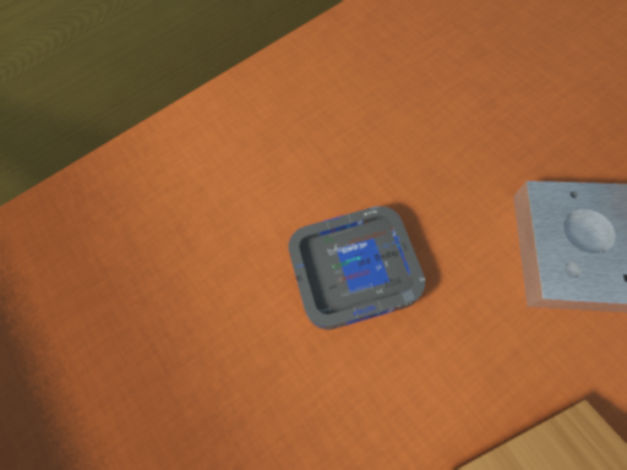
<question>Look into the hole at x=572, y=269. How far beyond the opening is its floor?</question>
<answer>0.6 cm</answer>
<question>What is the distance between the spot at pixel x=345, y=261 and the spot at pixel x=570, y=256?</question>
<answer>14.5 cm</answer>
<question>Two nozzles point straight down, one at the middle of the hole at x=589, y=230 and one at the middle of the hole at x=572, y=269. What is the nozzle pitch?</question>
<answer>3.1 cm</answer>
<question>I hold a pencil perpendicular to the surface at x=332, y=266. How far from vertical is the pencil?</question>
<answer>0 deg</answer>
